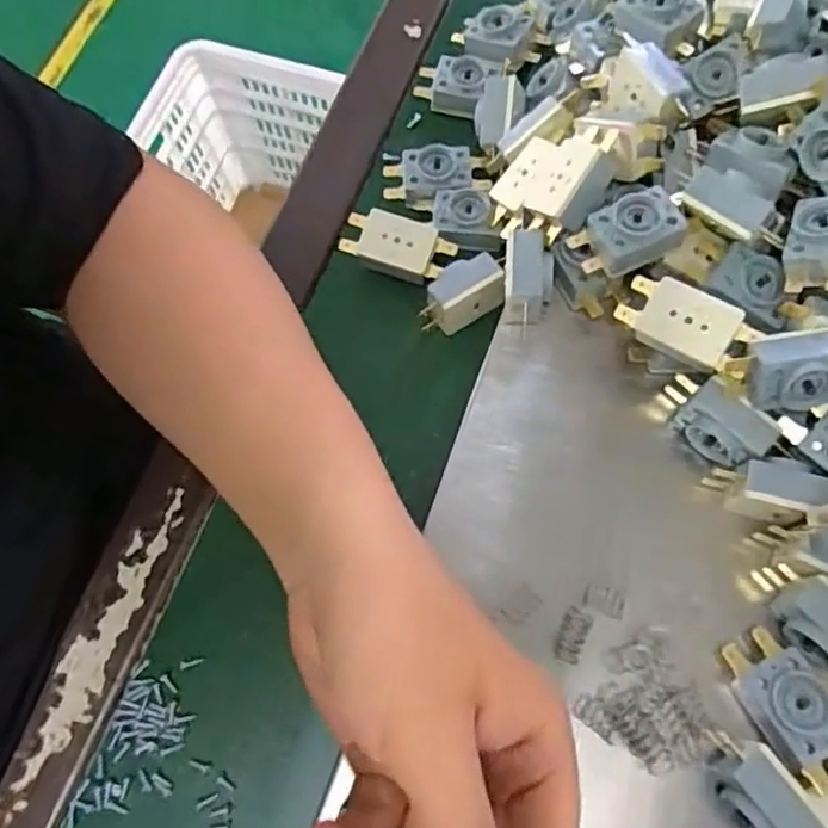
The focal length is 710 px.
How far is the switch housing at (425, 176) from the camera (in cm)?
38.3
